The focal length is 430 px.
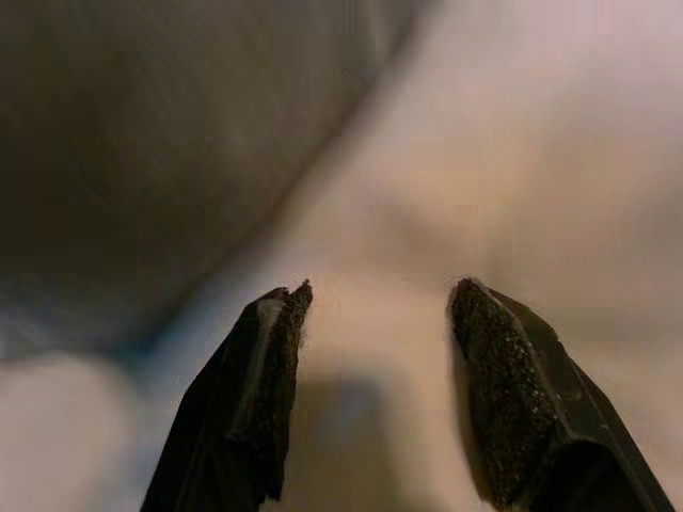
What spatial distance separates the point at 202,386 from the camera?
0.073 m

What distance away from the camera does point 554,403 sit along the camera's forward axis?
0.070 meters

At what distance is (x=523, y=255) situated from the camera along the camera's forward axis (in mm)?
112

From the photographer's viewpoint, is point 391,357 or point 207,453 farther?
point 391,357

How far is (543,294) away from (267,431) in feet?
0.240

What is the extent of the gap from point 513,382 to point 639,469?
2.0 centimetres

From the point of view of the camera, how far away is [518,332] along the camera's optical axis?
3.27 inches

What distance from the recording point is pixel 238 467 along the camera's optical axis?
0.226 feet

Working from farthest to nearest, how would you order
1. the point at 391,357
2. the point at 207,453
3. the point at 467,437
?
the point at 391,357, the point at 467,437, the point at 207,453

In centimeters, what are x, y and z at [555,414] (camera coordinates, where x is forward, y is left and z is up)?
(6.7, -3.3, -2.5)

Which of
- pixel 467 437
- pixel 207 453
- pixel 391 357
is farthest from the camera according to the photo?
pixel 391 357

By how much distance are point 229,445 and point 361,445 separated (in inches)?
1.60

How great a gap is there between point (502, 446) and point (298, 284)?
6.5 cm

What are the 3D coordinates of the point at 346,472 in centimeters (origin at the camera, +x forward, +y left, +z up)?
(9.3, -0.1, -4.8)

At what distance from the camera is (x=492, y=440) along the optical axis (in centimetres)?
7.7

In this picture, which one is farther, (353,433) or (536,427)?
(353,433)

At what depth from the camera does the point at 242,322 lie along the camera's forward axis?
8.4 centimetres

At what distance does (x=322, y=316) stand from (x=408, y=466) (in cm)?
3.9

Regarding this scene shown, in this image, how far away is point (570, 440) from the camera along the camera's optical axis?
0.216 ft

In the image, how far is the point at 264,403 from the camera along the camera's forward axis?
0.074m

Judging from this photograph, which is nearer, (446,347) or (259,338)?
(259,338)

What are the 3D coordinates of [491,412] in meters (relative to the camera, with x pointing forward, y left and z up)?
(0.078, -0.027, -0.029)
